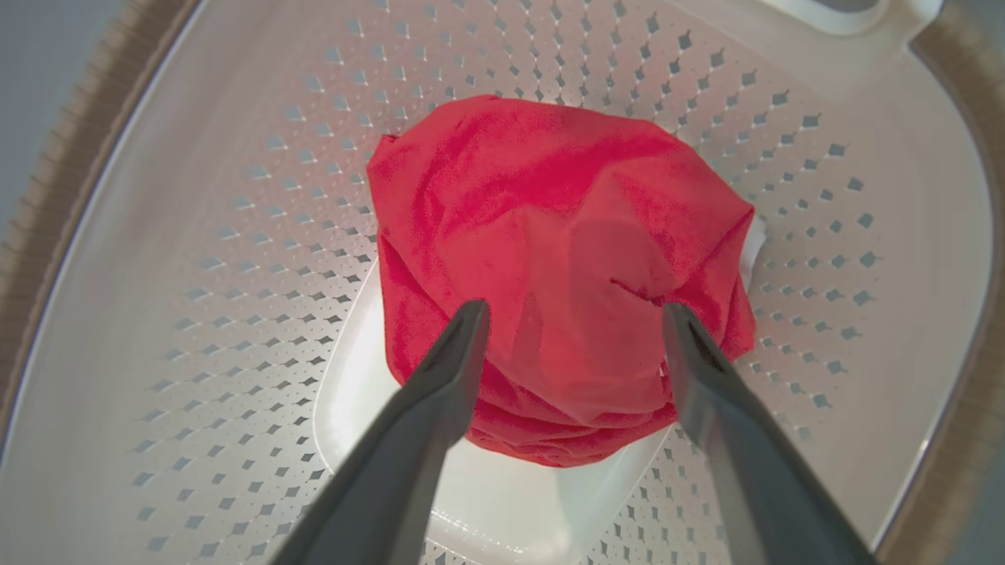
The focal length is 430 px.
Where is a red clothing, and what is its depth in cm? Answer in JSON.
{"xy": [547, 209], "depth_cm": 17.8}
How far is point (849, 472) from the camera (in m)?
0.131
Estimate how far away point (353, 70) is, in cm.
16.1
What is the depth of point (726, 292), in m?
0.196
